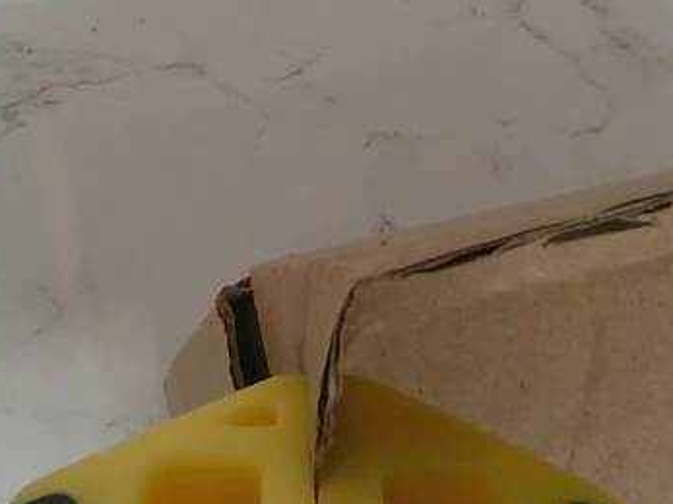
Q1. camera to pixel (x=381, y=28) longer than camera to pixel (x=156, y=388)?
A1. yes

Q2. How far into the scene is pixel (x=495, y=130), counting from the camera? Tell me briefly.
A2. Around 308 millimetres.

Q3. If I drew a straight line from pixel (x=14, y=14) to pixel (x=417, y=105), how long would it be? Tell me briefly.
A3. 157 millimetres or so.

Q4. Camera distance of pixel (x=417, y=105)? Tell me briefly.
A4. 302 millimetres.

